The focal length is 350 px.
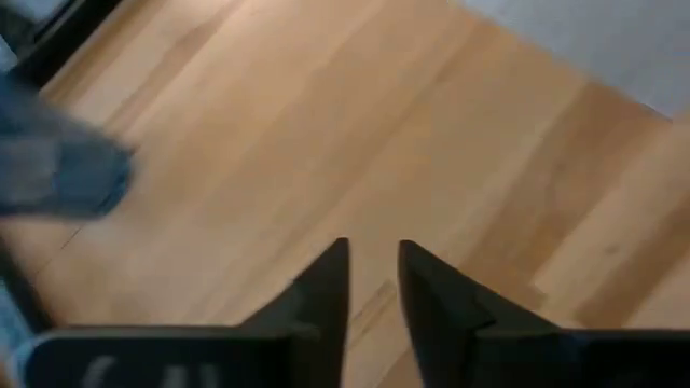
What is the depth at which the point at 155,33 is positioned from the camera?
269mm

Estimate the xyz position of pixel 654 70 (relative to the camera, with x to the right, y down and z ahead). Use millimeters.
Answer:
(171, -70, 192)

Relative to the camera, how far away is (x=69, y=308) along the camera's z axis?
23.6cm

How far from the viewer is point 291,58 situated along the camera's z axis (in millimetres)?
240

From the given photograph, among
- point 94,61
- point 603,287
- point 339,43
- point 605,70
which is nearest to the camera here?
point 603,287

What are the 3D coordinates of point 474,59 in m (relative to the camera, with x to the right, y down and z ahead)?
(0.079, -0.085, 0.214)

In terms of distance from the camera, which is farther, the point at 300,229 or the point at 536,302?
the point at 300,229

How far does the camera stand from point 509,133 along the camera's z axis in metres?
0.20

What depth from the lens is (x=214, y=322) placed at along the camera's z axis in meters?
0.21

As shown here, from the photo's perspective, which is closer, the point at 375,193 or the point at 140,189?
the point at 375,193

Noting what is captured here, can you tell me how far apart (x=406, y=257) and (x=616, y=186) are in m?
0.16

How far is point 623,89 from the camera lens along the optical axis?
0.19 m

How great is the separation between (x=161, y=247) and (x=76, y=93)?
15.3cm

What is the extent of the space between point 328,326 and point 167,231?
0.21m

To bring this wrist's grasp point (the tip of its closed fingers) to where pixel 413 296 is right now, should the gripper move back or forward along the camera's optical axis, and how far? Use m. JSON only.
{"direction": "back", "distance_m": 0.022}

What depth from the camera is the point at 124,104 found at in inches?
10.29

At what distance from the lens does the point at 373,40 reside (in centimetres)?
23.1

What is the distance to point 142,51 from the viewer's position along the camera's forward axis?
268 millimetres

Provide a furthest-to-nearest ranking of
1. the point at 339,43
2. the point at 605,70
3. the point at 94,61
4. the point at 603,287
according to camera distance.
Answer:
the point at 94,61, the point at 339,43, the point at 605,70, the point at 603,287

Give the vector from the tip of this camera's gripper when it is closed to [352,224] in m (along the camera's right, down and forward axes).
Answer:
(-0.007, -0.003, 0.099)

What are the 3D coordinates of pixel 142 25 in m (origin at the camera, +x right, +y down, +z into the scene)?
(-0.162, -0.136, 0.274)

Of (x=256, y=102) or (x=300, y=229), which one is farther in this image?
(x=256, y=102)

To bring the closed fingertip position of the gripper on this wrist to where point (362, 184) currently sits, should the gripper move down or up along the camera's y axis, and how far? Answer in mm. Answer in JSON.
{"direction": "up", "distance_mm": 26}

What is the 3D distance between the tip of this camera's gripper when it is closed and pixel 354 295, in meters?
0.10

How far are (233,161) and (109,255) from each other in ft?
0.36

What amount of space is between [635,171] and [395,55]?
15.1cm

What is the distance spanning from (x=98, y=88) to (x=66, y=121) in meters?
0.06
